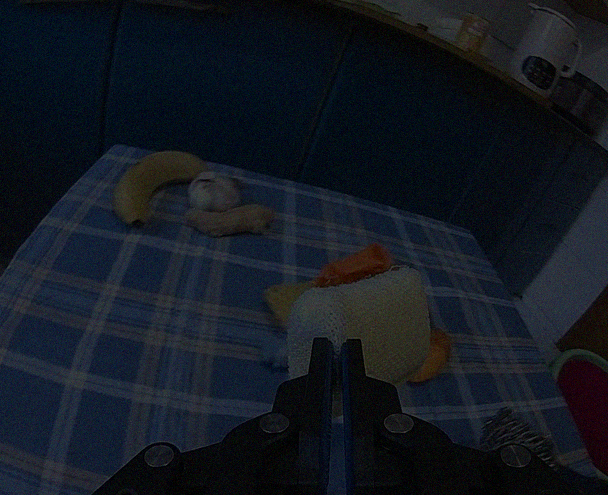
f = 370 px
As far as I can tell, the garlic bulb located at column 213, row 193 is 37.2 cm from the camera.
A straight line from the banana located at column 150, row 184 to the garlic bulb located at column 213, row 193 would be 7.0 cm long.
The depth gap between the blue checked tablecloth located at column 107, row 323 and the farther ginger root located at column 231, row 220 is 11.6 cm.
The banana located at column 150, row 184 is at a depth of 36.4 cm.
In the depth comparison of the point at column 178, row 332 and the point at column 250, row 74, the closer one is the point at column 178, row 332.
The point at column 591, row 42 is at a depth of 107.0 cm.
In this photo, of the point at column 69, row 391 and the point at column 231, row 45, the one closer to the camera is the point at column 69, row 391.
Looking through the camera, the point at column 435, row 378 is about 29.4 cm away.
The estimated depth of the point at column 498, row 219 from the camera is 104.3 cm.
